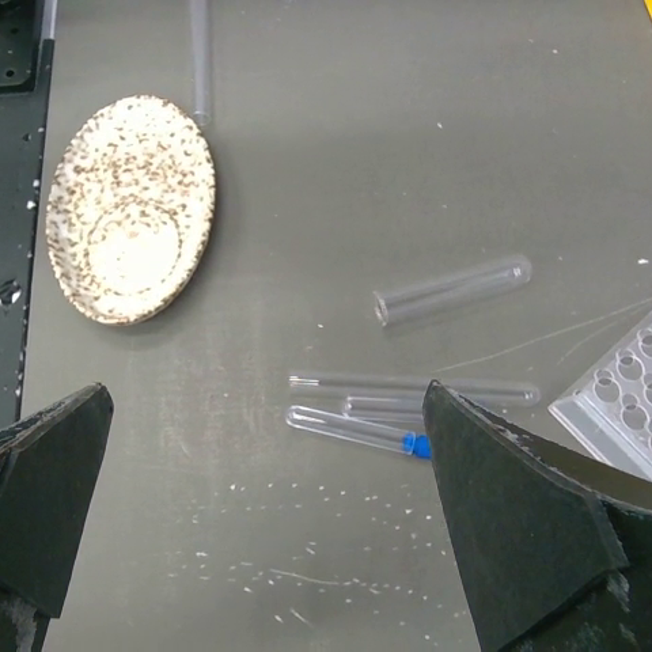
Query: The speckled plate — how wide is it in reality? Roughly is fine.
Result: Close to 114mm.
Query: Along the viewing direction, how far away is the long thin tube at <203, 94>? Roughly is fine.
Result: Looks like 389mm.
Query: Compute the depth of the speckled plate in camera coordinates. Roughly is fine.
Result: Around 362mm.
